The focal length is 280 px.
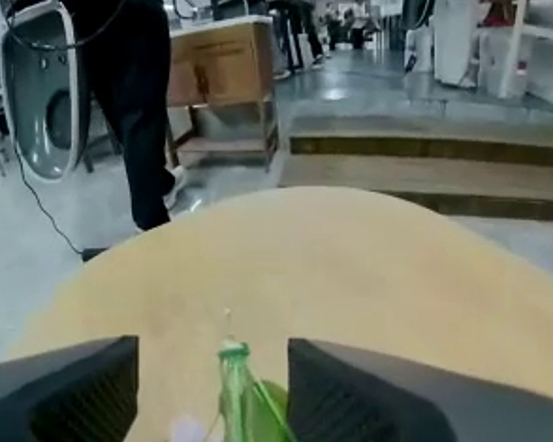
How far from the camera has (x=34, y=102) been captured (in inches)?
22.69

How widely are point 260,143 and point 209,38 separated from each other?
61.8cm

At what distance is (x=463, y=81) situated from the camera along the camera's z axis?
1775 mm

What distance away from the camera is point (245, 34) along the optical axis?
1.10m

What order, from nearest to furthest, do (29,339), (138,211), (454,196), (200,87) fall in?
(29,339) → (138,211) → (454,196) → (200,87)

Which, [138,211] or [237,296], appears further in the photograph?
[138,211]

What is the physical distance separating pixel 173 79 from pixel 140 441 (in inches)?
58.39

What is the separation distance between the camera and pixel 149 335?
8.34 inches

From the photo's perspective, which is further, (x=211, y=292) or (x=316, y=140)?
(x=316, y=140)

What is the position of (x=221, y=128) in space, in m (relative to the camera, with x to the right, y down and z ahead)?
(-0.337, -0.583, 1.710)

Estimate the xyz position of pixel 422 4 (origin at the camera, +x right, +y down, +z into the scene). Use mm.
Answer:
(1073, -1429, 1615)

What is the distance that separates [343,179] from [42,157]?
1088 millimetres

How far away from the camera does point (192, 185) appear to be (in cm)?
143.8

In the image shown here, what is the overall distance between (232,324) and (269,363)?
4.5cm

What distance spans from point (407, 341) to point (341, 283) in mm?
75

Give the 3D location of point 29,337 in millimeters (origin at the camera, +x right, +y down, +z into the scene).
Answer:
(-227, 118, 197)

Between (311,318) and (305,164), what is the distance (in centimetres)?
114.7

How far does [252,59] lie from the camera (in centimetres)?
115.6

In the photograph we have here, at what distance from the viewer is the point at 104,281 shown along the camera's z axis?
0.857 ft

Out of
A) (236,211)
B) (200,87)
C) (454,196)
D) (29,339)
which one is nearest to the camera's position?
(29,339)

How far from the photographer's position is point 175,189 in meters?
1.33

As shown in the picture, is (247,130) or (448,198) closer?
(448,198)

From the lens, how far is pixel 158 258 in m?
0.29
